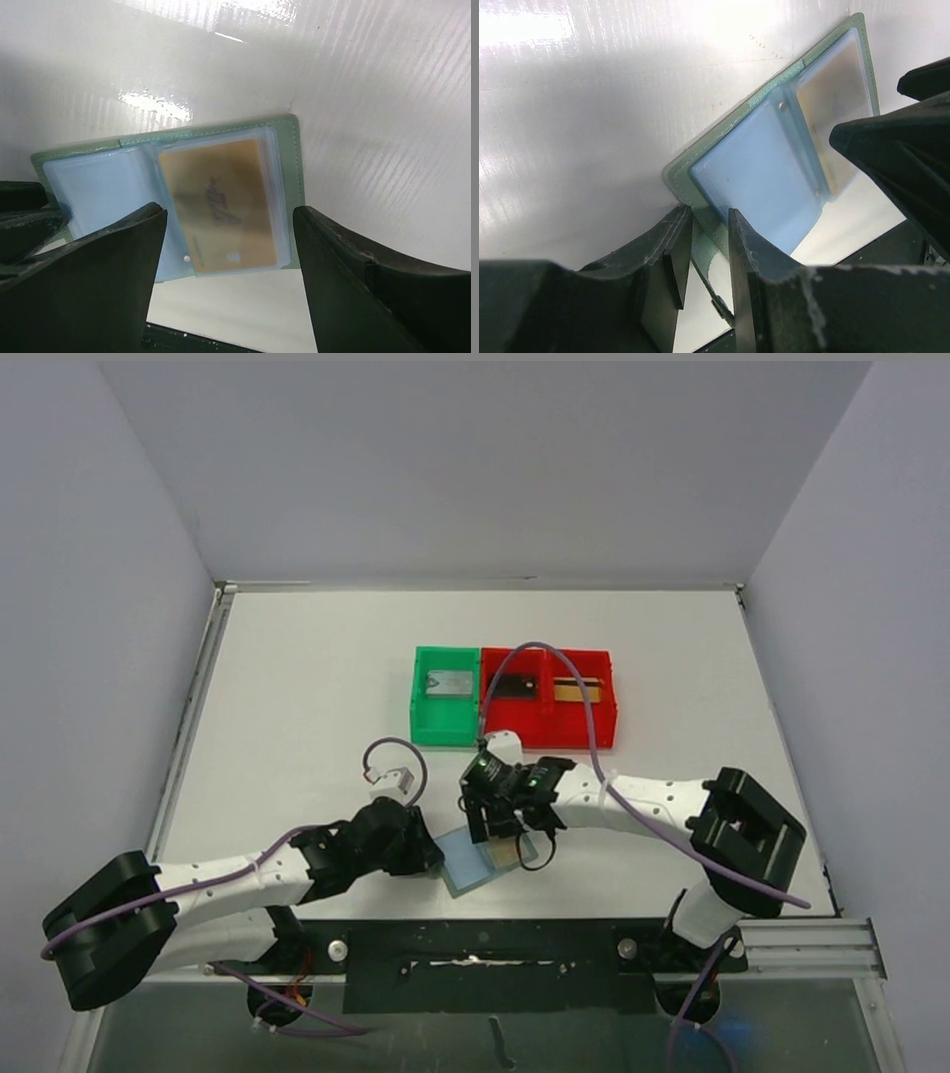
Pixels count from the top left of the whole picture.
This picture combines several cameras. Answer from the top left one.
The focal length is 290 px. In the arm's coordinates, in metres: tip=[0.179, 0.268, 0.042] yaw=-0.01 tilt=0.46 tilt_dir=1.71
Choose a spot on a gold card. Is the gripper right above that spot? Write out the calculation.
Gold card: at (221, 202)
Spot straight below the gripper: (231, 190)
Gap right in the image ≈ -0.006 m
Gap up in the image ≈ -0.008 m
Image right, in the arm's axes = (cos(yaw), sin(yaw)) = (cos(-0.01), sin(-0.01)) = (1.000, -0.010)
Image up, in the arm's axes = (-sin(yaw), cos(yaw)) = (0.010, 1.000)
Move = gap right × image right + gap up × image up = -0.006 × (1.000, -0.010) + (-0.008) × (0.010, 1.000) = (-0.006, -0.008) m
Goal = tip + move = (0.179, 0.268) + (-0.006, -0.008) = (0.173, 0.260) m
Distance to move = √((-0.006)² + (-0.008)²) = 0.010 m
Lined up (within 0.02 m)? 0.010 < 0.02, so yes
